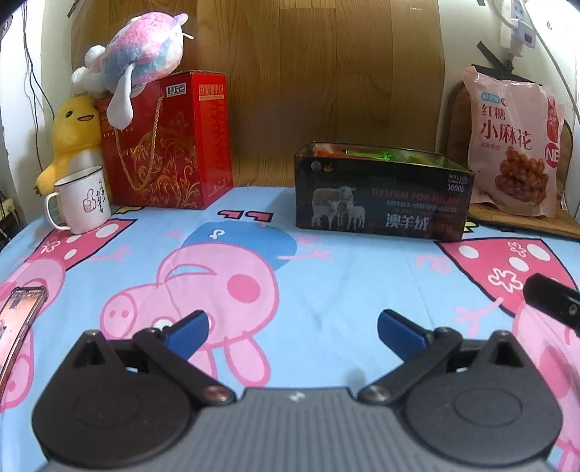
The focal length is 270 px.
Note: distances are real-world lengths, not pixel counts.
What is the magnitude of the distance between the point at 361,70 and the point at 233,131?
240 mm

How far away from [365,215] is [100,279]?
0.291 m

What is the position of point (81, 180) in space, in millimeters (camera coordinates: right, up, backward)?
(-304, 98, -282)

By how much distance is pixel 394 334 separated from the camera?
11.9 cm

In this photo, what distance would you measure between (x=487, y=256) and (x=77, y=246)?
51.7cm

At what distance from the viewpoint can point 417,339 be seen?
0.097m

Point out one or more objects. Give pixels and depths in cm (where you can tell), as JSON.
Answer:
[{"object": "yellow duck plush", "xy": [74, 134]}, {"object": "pink plush toy", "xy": [141, 62], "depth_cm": 25.4}, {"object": "white mug", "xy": [83, 200], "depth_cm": 29.5}, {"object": "dark open box", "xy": [384, 203], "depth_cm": 27.4}, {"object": "red gift box", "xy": [170, 145], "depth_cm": 32.4}, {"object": "phone", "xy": [18, 320]}]

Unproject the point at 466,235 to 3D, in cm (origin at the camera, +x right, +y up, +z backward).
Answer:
(21.4, 1.9, -29.4)

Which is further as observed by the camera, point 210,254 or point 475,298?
point 210,254

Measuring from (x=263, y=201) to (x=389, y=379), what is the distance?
0.339 metres

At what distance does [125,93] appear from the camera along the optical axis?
25.8cm

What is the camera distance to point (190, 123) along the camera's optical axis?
11.99 inches

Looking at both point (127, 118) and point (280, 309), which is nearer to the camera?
point (280, 309)

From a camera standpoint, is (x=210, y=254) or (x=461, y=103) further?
(x=461, y=103)

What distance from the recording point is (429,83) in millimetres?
337

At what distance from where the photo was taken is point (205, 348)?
167 millimetres

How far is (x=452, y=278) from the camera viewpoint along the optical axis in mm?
223

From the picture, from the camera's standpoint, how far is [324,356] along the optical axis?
0.163 meters
